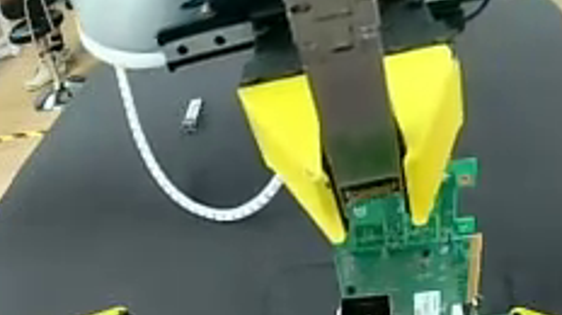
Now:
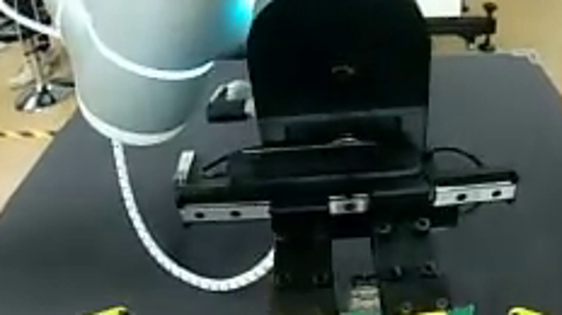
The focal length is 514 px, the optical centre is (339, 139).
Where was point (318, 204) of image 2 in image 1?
moved
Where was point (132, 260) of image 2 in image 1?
[143, 204]
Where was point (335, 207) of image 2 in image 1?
moved
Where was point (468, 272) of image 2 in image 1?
[486, 184]
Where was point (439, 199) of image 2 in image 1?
moved
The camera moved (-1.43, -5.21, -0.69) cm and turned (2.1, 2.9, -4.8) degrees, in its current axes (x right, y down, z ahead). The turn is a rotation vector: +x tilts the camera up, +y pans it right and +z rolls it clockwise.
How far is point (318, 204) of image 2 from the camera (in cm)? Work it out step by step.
Same point in image 1: it moved, so can't triangulate
Estimated depth ≈ 19.0 cm
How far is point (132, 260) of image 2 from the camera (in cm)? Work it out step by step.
Same point in image 1: (143, 204)
Lens distortion: too large to triangulate
Estimated depth ≈ 43.6 cm
